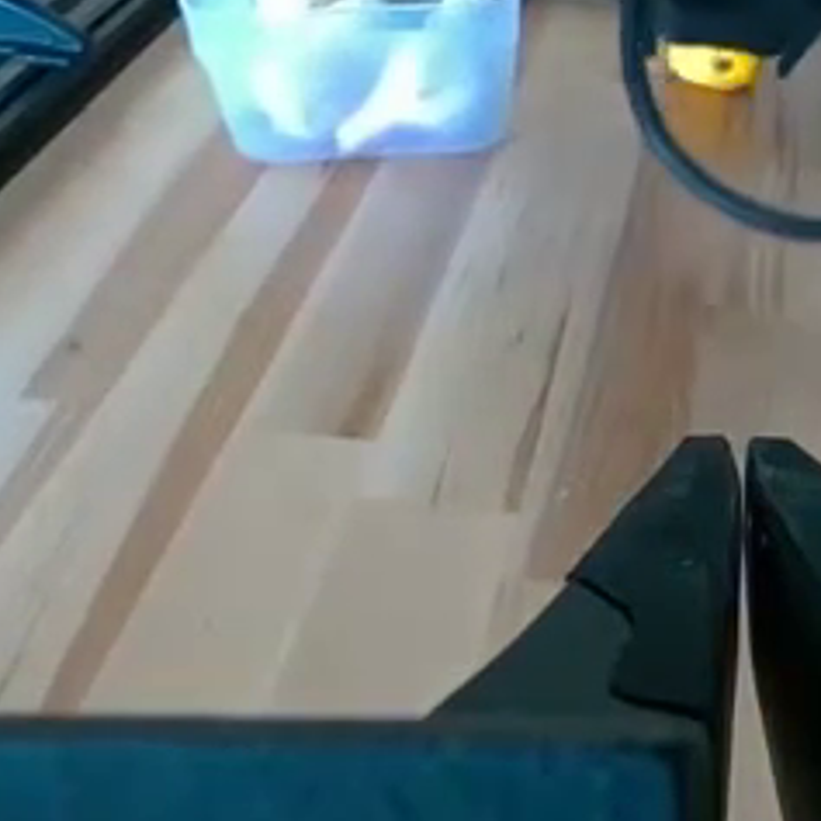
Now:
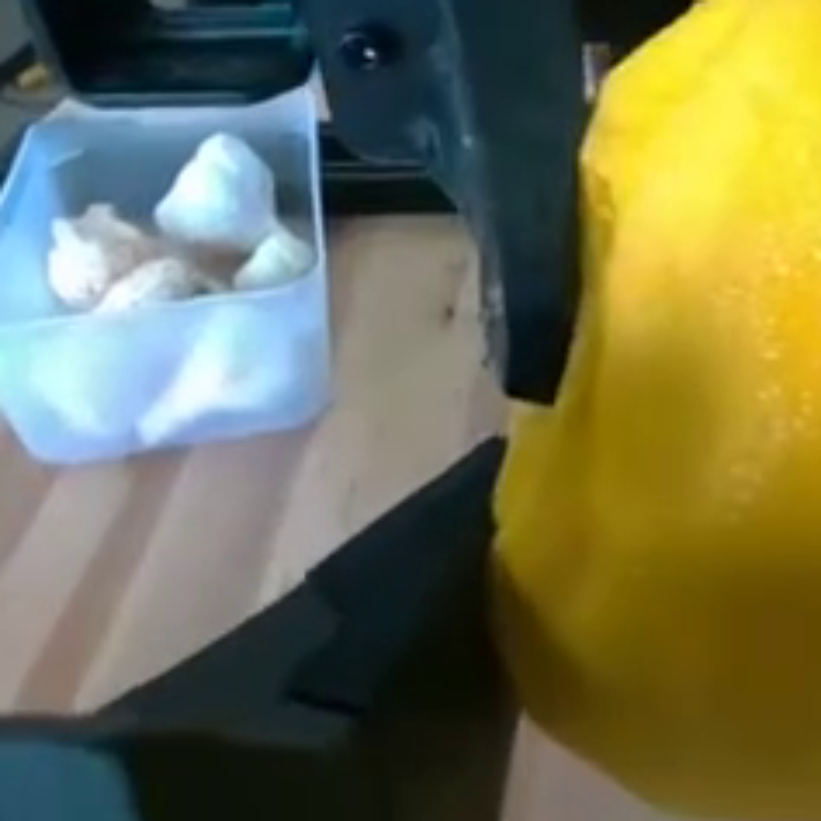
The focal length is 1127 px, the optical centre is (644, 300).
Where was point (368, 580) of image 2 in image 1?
on the gripper
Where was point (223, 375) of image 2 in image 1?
[416, 91]
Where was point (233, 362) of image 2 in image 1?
[426, 79]
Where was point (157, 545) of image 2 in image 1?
[351, 234]
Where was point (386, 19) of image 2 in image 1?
out of view
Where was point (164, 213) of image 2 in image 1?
out of view
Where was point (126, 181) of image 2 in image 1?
out of view
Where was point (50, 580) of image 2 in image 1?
[256, 251]
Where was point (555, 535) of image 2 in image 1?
moved
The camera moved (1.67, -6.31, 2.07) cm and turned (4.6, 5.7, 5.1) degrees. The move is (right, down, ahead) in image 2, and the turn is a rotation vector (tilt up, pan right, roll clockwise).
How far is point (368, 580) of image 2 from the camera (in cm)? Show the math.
Match in image 1: it moves with the camera, so can't triangulate
Depth ≈ 7.4 cm
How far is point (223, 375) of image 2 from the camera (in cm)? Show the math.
Match in image 1: (416, 91)
Lens distortion: small
Corrected for the turn = (416, 91) rotated by (-4.6, -5.7, -5.1) degrees = (286, 205)
Disparity in y = 205 - 375 = -170 px
Pixels from centre = 205 - 300 = -95 px
Depth = (focal length · move down - pixels from centre · move ahead) / disparity = (1127 · (-6.31) - (-95) · 2.07) / (-170) = (-7111.37 - (-196.65)) / (-170) = -6914.72 / (-170) = 40.7 cm
